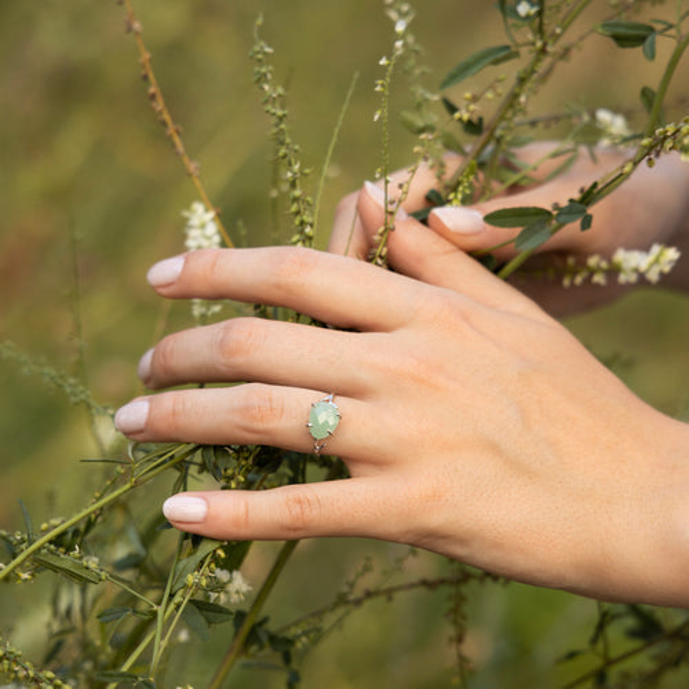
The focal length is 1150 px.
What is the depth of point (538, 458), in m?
0.33
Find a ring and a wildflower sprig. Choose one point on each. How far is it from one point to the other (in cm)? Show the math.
Ring: pixel (323, 422), depth ~ 31.3 cm
Wildflower sprig: pixel (283, 142), depth ~ 31.8 cm
Gap across the image ~ 7.8 cm
Depth gap = 31.8 - 31.3 = 0.5 cm
Total distance = sqrt(gap across the image**2 + depth gap**2) = sqrt(7.8**2 + 0.5**2) = 7.8 cm
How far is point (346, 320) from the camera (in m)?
0.34
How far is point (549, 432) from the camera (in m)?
0.33
